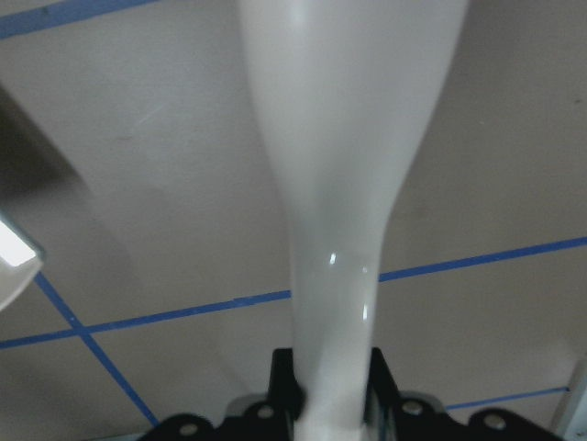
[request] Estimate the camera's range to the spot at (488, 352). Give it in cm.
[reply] Looks like 43.5 cm.
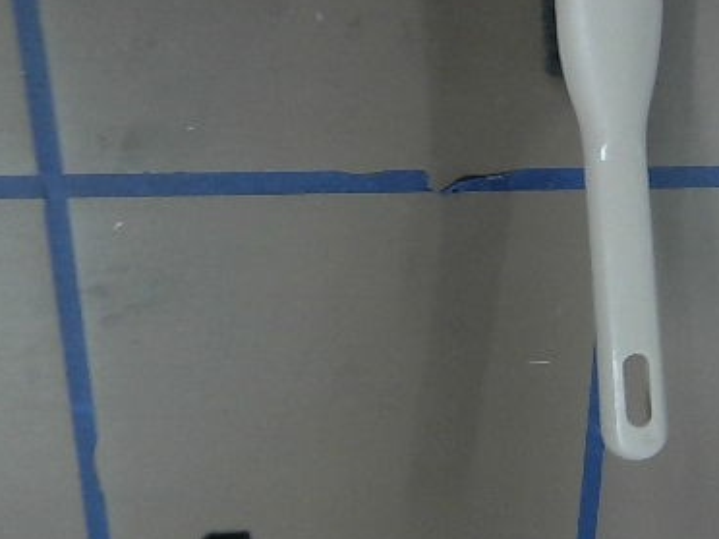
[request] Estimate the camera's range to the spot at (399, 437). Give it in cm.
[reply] Looks like 43.1 cm.
